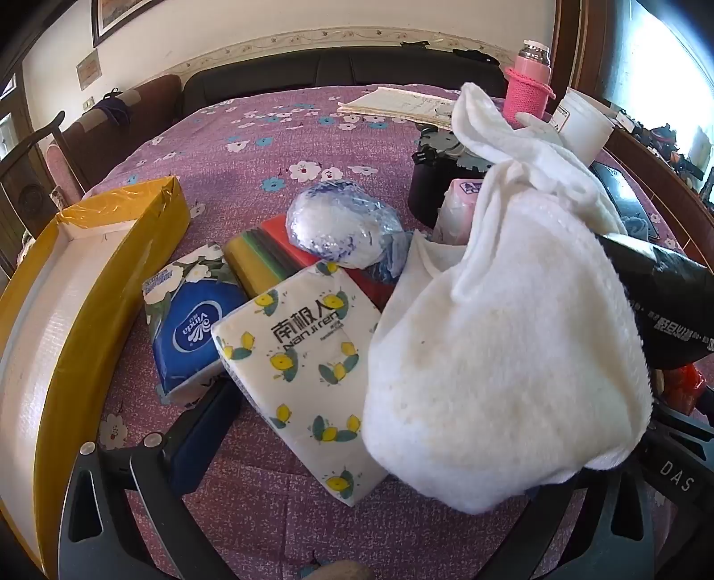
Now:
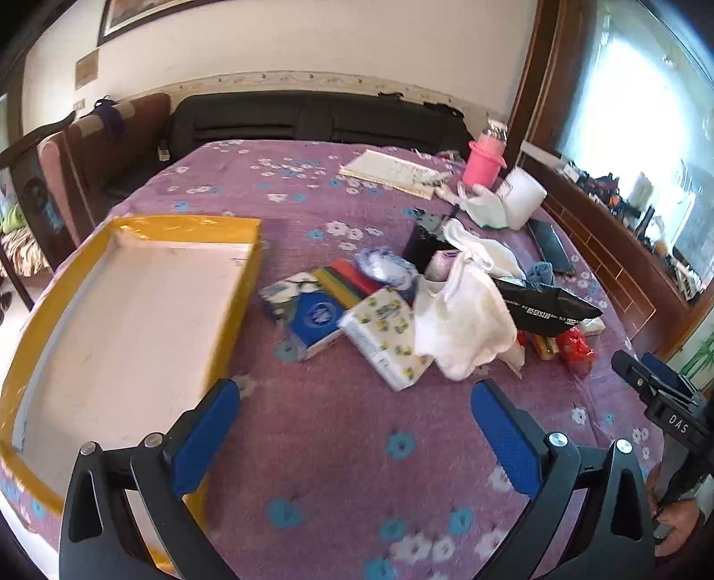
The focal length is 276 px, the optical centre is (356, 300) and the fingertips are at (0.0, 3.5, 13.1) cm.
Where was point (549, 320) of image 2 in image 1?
[686, 344]
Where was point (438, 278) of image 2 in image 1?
[457, 236]
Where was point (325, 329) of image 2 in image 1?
[198, 356]
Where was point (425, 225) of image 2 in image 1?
[436, 144]
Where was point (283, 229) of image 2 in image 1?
[232, 184]
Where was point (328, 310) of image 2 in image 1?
[210, 317]
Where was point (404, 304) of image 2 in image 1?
[358, 304]
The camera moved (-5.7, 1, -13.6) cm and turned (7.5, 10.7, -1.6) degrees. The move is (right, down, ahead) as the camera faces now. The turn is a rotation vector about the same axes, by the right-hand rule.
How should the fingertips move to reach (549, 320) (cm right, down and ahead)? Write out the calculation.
Same point in image 1: (686, 344)
Lens distortion: too large to triangulate
Estimated depth ≈ 19.8 cm
Right of the camera ≈ 17.0 cm
Down from the camera ≈ 1.8 cm
From the fingertips = (right, down, depth) − fingertips = (17.0, 1.8, 19.8) − (0.0, 3.5, 13.1) = (17.0, -1.7, 6.7) cm
Between the fingers? no
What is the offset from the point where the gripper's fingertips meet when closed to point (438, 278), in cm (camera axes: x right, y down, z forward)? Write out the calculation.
Same point in image 1: (457, 236)
Lens distortion: small
With the camera's turn undone = (457, 236) rotated by (-7.5, -10.7, 1.6) degrees = (401, 277)
Shift in x = 401 − 438 = -37 px
Pixels from centre = 401 − 356 = 45 px
Depth = (focal length × move right − pixels from centre × move ahead) ÷ shift = (276 × (-5.7) − 45 × (-13.6)) ÷ (-37) = (-1573.2 − (-612)) ÷ (-37) = -961.2 ÷ (-37) = 26.0 cm
Right of the camera ≈ 8.0 cm
Down from the camera ≈ -2.1 cm
From the fingertips = (right, down, depth) − fingertips = (8.0, -2.1, 26.0) − (0.0, 3.5, 13.1) = (8.0, -5.6, 12.9) cm
Between the fingers? no
